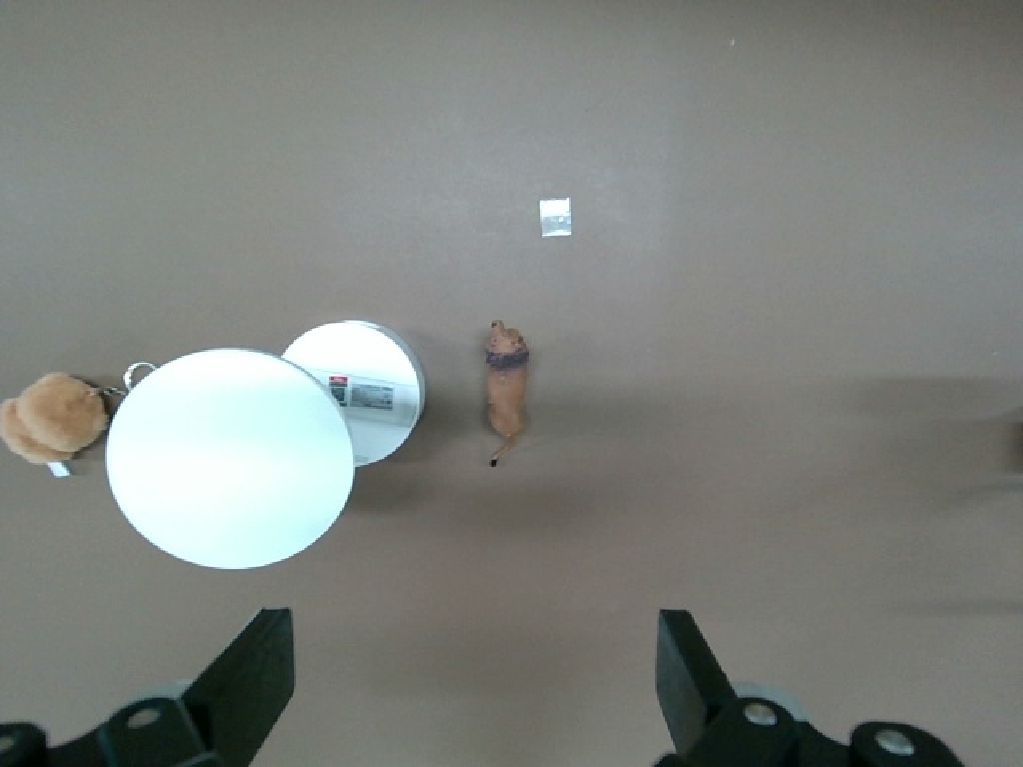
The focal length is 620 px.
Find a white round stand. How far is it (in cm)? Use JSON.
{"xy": [357, 358], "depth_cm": 49.3}
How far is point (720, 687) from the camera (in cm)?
11.5
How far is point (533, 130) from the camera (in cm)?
49.5
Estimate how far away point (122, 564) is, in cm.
54.9
